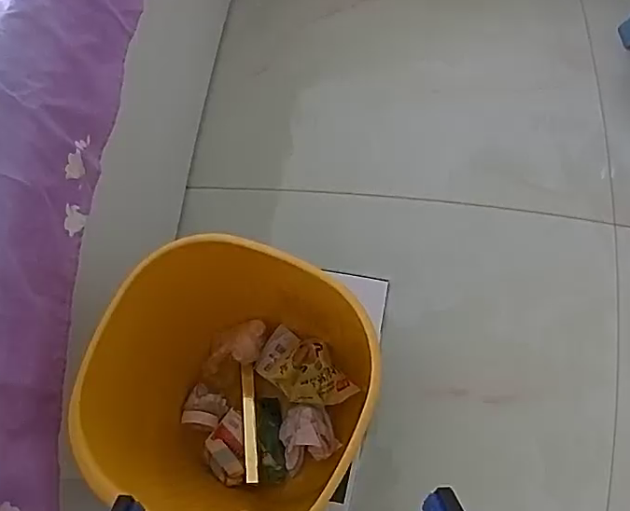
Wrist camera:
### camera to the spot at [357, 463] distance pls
69.8 centimetres.

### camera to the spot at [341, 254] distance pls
80.7 centimetres.

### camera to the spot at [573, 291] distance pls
75.4 centimetres.

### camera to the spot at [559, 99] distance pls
86.5 centimetres.

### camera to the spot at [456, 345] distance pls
74.5 centimetres.

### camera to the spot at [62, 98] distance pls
43.8 centimetres.

